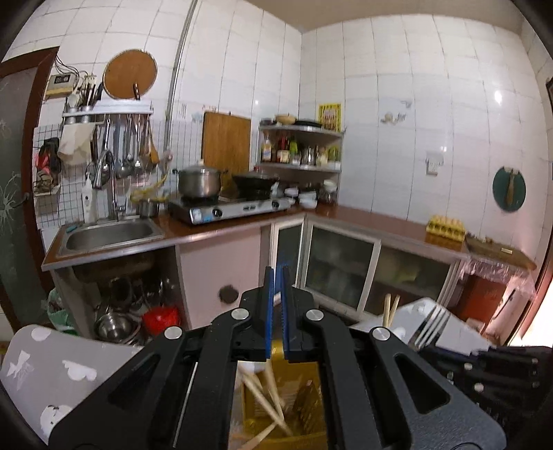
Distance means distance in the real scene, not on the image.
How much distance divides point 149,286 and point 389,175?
192.7 centimetres

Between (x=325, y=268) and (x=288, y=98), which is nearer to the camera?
(x=325, y=268)

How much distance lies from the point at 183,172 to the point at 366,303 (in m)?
1.37

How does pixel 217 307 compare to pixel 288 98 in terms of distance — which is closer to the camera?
pixel 217 307

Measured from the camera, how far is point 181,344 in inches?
2.40

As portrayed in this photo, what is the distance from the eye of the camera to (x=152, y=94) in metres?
1.01

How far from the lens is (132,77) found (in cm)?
86.0

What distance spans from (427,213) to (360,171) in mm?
678

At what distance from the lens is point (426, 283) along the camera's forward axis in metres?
0.98

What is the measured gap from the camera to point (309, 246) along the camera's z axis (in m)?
1.49

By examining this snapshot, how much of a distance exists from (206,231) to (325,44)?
7.156ft

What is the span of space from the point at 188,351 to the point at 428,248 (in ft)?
3.95

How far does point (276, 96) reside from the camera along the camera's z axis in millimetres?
1774

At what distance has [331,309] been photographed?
1420mm

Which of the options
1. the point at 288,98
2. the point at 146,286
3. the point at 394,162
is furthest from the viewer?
the point at 288,98

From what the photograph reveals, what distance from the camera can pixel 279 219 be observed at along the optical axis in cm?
128.0

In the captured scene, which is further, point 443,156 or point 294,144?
point 294,144

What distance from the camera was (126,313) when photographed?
3.096 ft

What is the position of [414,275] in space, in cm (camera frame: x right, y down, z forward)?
(81.1, 32.0, 104.1)

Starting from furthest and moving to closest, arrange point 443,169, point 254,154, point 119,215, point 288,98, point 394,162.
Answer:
point 288,98
point 254,154
point 394,162
point 443,169
point 119,215

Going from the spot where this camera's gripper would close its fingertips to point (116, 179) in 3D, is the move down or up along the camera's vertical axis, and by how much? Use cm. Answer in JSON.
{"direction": "up", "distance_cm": 26.7}

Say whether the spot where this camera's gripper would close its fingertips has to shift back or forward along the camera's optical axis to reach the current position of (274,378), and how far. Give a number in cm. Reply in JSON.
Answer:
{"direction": "forward", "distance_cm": 3.7}

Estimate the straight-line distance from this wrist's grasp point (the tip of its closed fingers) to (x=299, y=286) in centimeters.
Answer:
155.2

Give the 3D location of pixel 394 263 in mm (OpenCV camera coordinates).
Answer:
(699, 253, 1117)

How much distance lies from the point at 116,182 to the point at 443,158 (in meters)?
2.21

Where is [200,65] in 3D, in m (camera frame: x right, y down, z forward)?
(-0.548, -1.125, 1.183)

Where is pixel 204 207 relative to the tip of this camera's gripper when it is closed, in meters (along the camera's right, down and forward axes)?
(-0.349, -0.096, 0.862)
